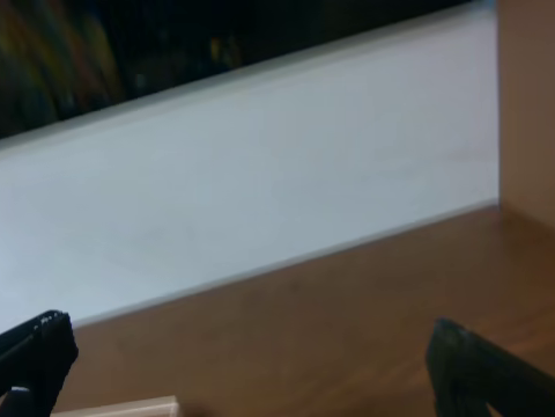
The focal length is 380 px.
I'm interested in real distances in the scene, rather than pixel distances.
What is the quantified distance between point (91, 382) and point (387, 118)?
0.68 metres

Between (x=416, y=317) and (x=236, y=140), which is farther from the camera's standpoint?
(x=236, y=140)

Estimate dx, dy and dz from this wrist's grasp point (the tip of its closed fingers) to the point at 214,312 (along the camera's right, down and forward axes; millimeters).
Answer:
(-106, 152, 576)

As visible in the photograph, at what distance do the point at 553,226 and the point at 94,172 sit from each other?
80.4 cm

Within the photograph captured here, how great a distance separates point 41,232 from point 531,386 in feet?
2.42

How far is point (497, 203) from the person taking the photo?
0.80 m

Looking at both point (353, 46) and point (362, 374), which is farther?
point (353, 46)

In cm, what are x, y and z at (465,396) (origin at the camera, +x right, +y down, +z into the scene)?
(4.1, 4.1, 8.6)

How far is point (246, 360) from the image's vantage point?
54.9cm

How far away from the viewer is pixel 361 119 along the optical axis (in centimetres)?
69.7

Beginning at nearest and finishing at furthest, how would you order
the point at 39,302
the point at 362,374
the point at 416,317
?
the point at 362,374 < the point at 416,317 < the point at 39,302

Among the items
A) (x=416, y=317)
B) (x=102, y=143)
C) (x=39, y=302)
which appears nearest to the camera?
(x=416, y=317)

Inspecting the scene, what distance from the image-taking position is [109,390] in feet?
1.79

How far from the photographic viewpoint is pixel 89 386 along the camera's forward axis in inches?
22.07

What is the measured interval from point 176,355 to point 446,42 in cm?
70.3

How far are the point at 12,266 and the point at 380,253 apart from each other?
27.10 inches

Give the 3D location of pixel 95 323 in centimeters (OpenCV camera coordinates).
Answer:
(-36.1, 22.8, 71.4)

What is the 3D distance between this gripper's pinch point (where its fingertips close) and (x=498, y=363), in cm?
5.4

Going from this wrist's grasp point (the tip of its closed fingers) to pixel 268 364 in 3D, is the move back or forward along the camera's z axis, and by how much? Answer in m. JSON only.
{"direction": "forward", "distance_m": 0.439}

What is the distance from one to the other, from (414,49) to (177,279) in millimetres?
606

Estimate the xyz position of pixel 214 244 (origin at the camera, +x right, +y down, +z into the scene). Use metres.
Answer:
(-0.123, 0.070, 0.720)

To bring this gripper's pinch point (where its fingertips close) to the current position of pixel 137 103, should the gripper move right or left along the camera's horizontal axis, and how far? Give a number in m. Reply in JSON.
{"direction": "left", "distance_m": 0.226}

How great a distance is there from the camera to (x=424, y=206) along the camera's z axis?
2.570 feet

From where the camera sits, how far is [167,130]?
630mm

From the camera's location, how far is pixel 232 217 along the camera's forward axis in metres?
0.71

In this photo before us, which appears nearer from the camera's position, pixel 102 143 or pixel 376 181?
pixel 102 143

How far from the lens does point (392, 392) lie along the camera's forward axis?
0.46 metres
